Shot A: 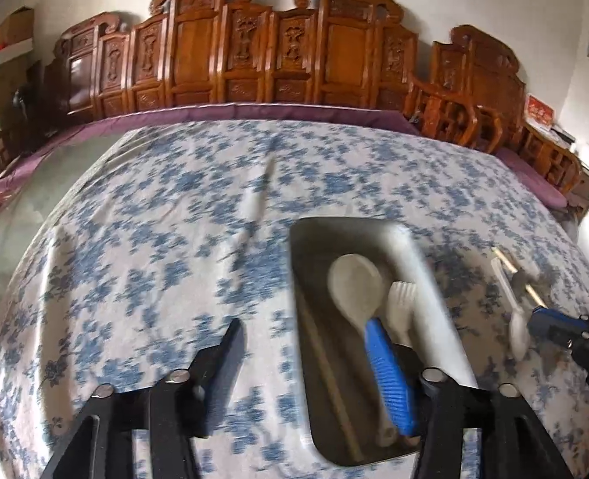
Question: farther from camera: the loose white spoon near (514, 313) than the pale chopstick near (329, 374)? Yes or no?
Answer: Yes.

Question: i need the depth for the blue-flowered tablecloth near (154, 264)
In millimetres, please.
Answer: About 269mm.

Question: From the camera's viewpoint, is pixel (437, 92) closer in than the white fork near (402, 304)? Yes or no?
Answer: No.

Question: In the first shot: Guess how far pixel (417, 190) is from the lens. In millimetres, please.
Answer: About 418mm.

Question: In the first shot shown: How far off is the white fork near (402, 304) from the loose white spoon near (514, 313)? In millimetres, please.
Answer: About 155mm.

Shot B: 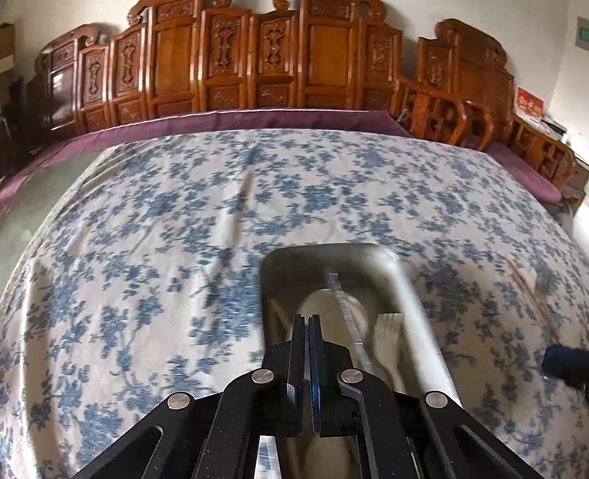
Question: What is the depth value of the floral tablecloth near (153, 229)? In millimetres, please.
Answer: About 319mm.

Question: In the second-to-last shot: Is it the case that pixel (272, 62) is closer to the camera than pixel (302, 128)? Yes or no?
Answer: No.

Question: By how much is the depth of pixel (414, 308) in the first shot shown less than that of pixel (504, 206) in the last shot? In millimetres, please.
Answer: 196mm.

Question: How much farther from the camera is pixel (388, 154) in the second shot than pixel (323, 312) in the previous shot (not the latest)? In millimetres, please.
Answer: 279mm.

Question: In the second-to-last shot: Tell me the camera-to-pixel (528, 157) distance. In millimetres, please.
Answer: About 1075mm.

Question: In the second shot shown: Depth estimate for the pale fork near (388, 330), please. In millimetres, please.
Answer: About 210mm.

